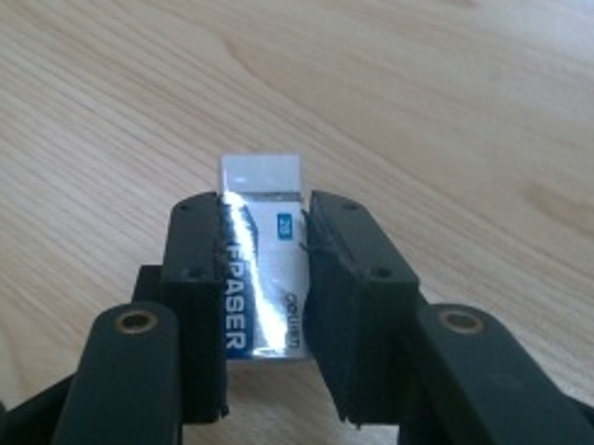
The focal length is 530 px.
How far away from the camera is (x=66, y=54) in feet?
0.498

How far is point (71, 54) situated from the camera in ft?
0.499

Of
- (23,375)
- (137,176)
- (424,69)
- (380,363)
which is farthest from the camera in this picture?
(424,69)

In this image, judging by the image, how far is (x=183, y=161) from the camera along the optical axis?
0.454ft

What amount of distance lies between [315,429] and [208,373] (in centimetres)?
4.8

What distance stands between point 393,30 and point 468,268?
7.6 cm

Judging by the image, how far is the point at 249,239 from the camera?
0.324 ft

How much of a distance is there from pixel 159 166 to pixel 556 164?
0.102 meters

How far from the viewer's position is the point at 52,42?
0.505 ft

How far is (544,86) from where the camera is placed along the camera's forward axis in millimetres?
156

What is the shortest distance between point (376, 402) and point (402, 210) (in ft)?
0.215

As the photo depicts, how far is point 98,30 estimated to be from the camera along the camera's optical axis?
6.16 inches

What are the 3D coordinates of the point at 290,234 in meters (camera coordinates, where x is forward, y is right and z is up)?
(0.100, -0.001, -0.002)

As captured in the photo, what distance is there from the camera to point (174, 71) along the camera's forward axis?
0.151 m

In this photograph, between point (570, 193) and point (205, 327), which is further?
point (570, 193)

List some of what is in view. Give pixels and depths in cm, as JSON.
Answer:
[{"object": "small eraser", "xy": [264, 268], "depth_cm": 9.7}]

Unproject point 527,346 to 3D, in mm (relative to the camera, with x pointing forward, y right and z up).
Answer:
(125, 49, -27)

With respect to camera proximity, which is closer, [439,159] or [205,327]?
[205,327]
